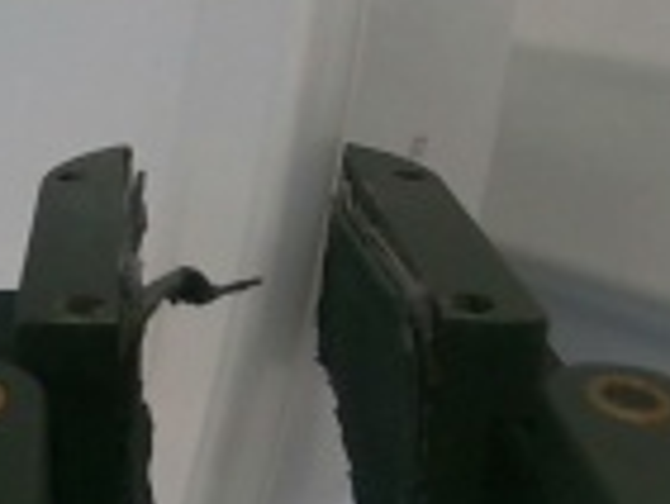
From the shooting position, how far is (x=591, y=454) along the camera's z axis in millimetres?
70

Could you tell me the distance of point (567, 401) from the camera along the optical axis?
0.248 ft

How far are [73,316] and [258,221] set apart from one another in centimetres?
3.5

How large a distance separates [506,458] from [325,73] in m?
0.044

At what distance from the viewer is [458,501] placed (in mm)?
82

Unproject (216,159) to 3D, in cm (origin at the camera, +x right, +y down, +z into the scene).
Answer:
(-1.3, -1.0, 11.0)

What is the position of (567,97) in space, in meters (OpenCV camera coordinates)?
(0.061, -0.042, 0.294)

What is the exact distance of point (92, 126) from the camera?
0.418 ft

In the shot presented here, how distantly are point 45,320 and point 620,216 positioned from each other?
0.710ft

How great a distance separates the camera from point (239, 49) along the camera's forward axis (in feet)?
0.352

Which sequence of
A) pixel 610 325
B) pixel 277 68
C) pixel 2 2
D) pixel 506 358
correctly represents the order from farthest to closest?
pixel 610 325 > pixel 2 2 > pixel 277 68 > pixel 506 358

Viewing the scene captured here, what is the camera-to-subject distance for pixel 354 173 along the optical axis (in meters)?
0.107

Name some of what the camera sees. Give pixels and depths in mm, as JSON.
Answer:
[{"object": "container", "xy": [16, 11], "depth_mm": 137}]

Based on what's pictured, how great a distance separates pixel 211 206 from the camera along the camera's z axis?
110mm

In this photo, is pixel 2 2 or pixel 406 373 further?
pixel 2 2

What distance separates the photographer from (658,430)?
7.3 cm

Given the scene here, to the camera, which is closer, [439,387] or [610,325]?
[439,387]
